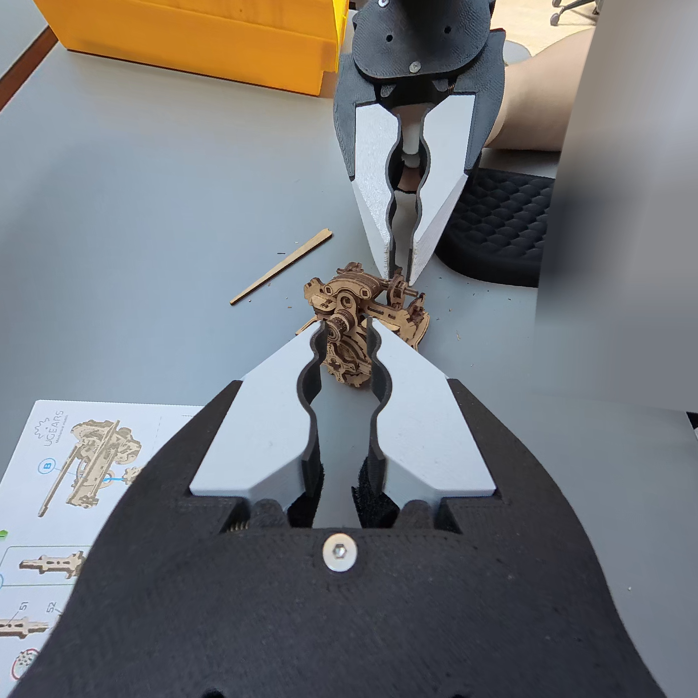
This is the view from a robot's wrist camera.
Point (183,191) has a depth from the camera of 25.1 cm.
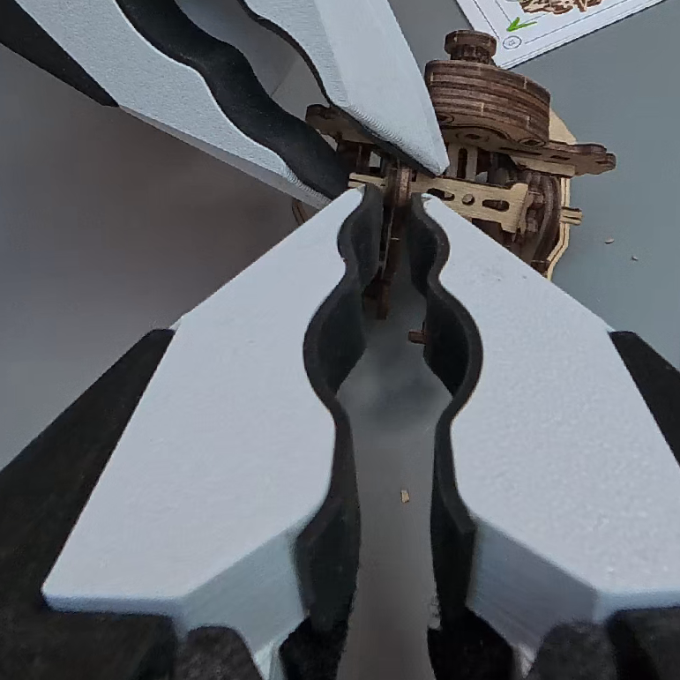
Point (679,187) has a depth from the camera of 19.1 cm.
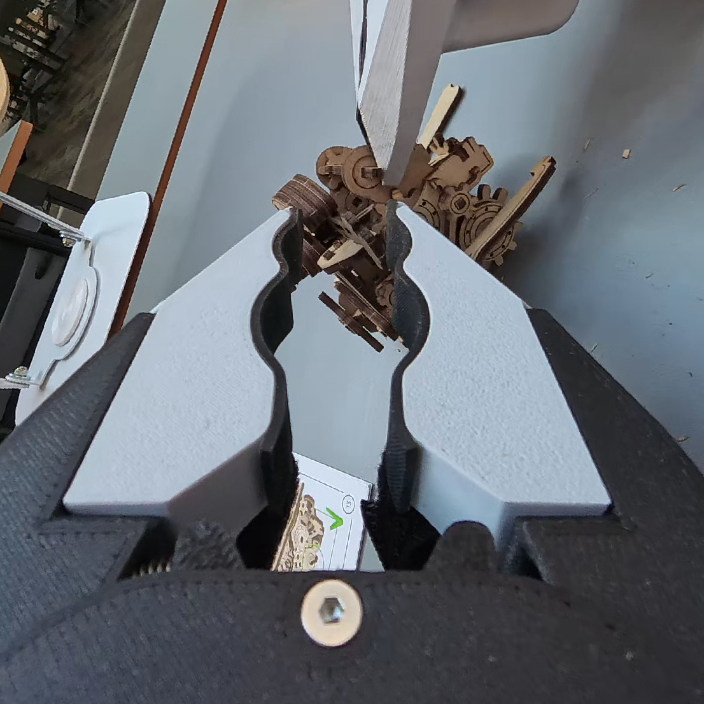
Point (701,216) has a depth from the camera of 13.8 cm.
